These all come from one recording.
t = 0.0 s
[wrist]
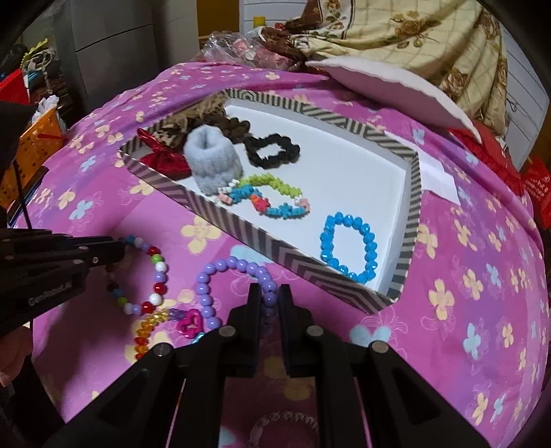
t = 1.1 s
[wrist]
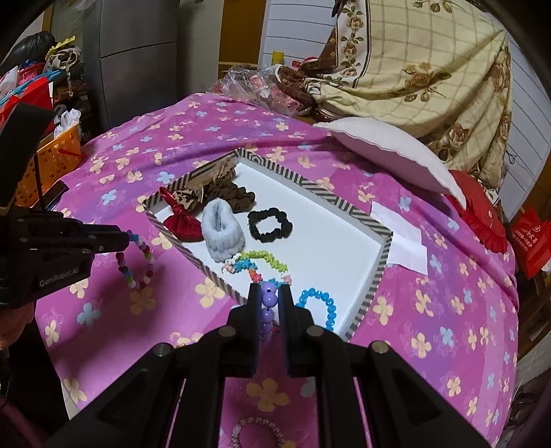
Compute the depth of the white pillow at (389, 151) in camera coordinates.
15.3 inches
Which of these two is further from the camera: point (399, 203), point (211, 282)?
point (399, 203)
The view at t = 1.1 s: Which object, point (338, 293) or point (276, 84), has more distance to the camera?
point (276, 84)
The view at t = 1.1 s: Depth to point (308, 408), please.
6.5 inches
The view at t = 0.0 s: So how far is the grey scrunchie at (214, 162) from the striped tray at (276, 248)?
3.7 inches
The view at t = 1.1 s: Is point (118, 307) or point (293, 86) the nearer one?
point (118, 307)
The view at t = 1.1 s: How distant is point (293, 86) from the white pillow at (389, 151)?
23.2 inches
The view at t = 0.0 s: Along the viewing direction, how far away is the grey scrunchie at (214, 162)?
6.8 inches
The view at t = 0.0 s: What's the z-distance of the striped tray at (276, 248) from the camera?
5.7 inches
